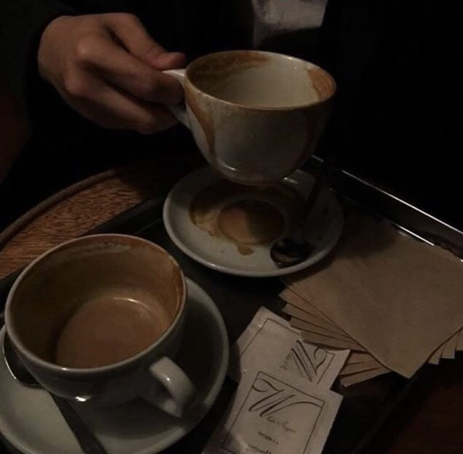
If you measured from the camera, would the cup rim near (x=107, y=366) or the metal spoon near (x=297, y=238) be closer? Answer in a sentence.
Comparing the cup rim near (x=107, y=366) and the metal spoon near (x=297, y=238), the smaller distance from the camera belongs to the cup rim.

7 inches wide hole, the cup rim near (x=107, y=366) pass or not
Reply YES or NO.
YES

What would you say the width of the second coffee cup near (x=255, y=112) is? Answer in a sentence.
The second coffee cup near (x=255, y=112) is approximately 4.4 inches in width.

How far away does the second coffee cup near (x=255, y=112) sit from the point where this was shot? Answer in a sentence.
The range from the camera to the second coffee cup near (x=255, y=112) is 23.0 inches.

